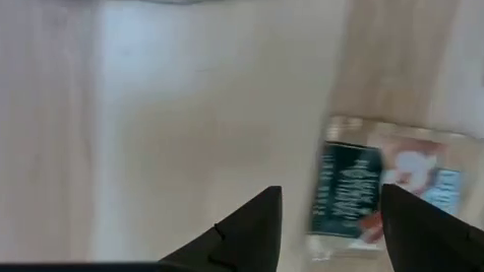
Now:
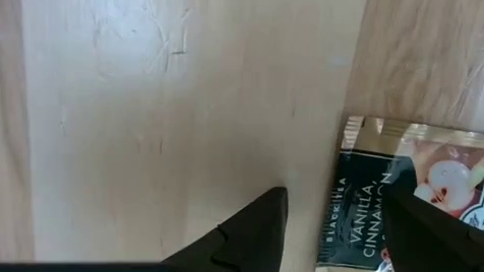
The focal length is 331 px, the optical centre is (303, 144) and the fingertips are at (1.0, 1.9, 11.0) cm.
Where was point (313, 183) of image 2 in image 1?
[305, 168]
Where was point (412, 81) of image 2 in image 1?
[379, 91]
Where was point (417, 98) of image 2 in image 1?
[384, 103]
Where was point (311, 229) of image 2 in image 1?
[305, 204]
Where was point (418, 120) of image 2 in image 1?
[387, 119]
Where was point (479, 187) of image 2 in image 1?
[434, 172]
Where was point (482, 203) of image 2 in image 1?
[438, 184]
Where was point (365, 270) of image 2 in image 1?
[349, 238]
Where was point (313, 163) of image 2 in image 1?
[305, 152]
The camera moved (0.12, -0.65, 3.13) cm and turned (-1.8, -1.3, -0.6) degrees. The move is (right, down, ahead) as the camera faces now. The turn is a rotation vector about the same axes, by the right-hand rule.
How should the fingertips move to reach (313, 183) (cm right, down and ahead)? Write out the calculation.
Same point in image 1: (305, 168)
Lens distortion: small
Without the rotation = (305, 168) rotated by (1.8, 1.3, 0.6) degrees = (312, 158)
Parallax in y = 158 - 183 = -25 px
Pixels from centre = 158 - 144 = 14 px
Depth = (focal length * move down - pixels from centre * move ahead) / parallax = (331 * (-0.65) - 14 * 3.13) / (-25) = (-215.15 - 43.82) / (-25) = -258.97 / (-25) = 10.4 cm
Right of the camera = (x - centre x) * depth / focal length = (313 - 303) * 10.4 / 331 = 0.3 cm
Down from the camera = (y - centre y) * depth / focal length = (183 - 144) * 10.4 / 331 = 1.2 cm
Offset = (right, down, depth) - fingertips = (0.3, 1.2, 10.4) - (1.0, 1.9, 11.0) = (-0.7, -0.7, -0.6) cm
If I closed now, would that point be between the fingertips? yes
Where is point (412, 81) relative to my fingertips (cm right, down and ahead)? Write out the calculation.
Same point in image 1: (379, 91)
Lens distortion: small
Without the rotation = (379, 91) rotated by (1.8, 1.3, 0.6) degrees = (388, 81)
Parallax in x = 388 - 412 = -24 px
Pixels from centre = 388 - 303 = 85 px
Depth = (focal length * move right - pixels from centre * move ahead) / parallax = (331 * 0.12 - 85 * 3.13) / (-24) = (39.72 - 266.05) / (-24) = -226.33 / (-24) = 9.4 cm
Right of the camera = (x - centre x) * depth / focal length = (412 - 303) * 9.4 / 331 = 3.1 cm
Down from the camera = (y - centre y) * depth / focal length = (81 - 144) * 9.4 / 331 = -1.8 cm
Offset = (right, down, depth) - fingertips = (3.1, -1.8, 9.4) - (1.0, 1.9, 11.0) = (2.1, -3.7, -1.6) cm
If I closed now, would that point be between the fingertips? no
